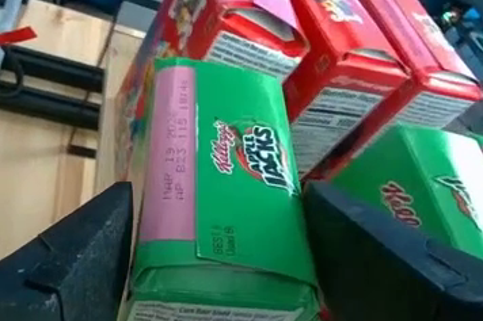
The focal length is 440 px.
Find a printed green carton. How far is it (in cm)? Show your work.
Location: (221, 302)
Edge pixels: (141, 215), (304, 233)
Size in pixels = √((304 − 141)² + (233 − 215)²) = 164 px
Actual size ≈ 3.6 cm
Depth = focal length × actual size ÷ size in pixels = 440 × 3.6 ÷ 164 = 9.7 cm
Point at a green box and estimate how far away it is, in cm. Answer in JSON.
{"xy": [421, 174], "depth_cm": 14.7}
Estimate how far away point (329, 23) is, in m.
0.189
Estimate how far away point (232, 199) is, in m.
0.097
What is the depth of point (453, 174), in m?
0.148
